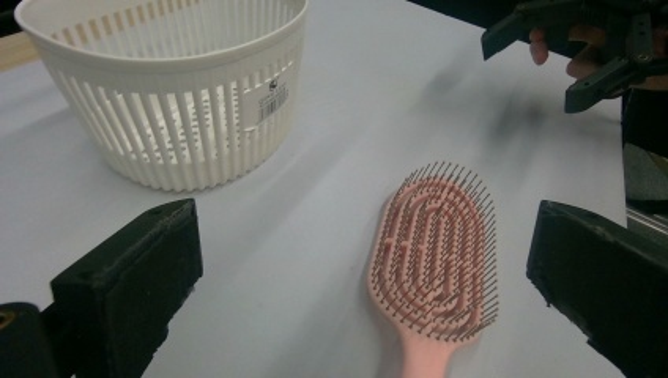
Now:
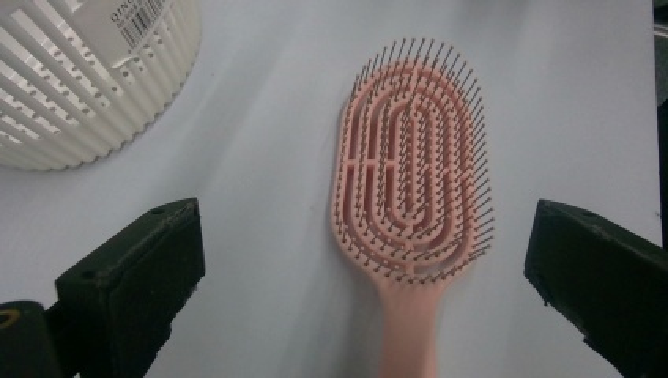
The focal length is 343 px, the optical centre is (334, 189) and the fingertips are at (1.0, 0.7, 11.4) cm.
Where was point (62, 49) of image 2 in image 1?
[226, 111]
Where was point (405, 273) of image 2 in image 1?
[424, 328]
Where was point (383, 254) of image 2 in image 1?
[408, 311]
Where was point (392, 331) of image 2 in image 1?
[410, 371]
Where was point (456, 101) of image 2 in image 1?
[474, 214]
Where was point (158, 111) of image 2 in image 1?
[249, 168]
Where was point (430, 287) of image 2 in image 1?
[444, 345]
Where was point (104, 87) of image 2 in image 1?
[232, 141]
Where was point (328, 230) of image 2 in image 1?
[363, 287]
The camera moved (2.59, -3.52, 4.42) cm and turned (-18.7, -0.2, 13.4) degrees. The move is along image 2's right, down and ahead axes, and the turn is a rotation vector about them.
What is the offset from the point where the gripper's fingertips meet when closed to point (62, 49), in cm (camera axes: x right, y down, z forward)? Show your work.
Same point in image 1: (226, 111)
Lens distortion: small
With the camera's turn undone = (226, 111) rotated by (18.7, 0.2, -13.4) degrees = (182, 13)
Shift in x = 182 - 62 = 120 px
Pixels from centre = 182 - 334 = -152 px
Depth = (focal length × move right - pixels from centre × move ahead) / shift = (343 × 2.59 - (-152) × 4.42) / 120 = (888.37 - (-671.84)) / 120 = 1560.21 / 120 = 13.0 cm
Right of the camera = (x - centre x) × depth / focal length = (62 - 334) × 13.0 / 343 = -10.3 cm
Down from the camera = (y - centre y) × depth / focal length = (49 - 189) × 13.0 / 343 = -5.3 cm
Offset = (right, down, depth) - fingertips = (-10.3, -5.3, 13.0) - (1.0, 0.7, 11.4) = (-11.3, -6.0, 1.6) cm
Between the fingers? no
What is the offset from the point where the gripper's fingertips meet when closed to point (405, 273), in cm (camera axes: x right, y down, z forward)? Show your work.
Same point in image 1: (424, 328)
Lens distortion: small
With the camera's turn undone = (424, 328) rotated by (18.7, 0.2, -13.4) degrees = (435, 188)
Shift in y = 188 - 273 = -85 px
Pixels from centre = 188 - 189 = -1 px
Depth = (focal length × move down - pixels from centre × move ahead) / shift = (343 × (-3.52) - (-1) × 4.42) / (-85) = (-1207.36 - (-4.42)) / (-85) = -1202.94 / (-85) = 14.2 cm
Right of the camera = (x - centre x) × depth / focal length = (405 - 334) × 14.2 / 343 = 2.9 cm
Down from the camera = (y - centre y) × depth / focal length = (273 - 189) × 14.2 / 343 = 3.5 cm
Offset = (right, down, depth) - fingertips = (2.9, 3.5, 14.2) - (1.0, 0.7, 11.4) = (1.9, 2.8, 2.8) cm
Between the fingers? no
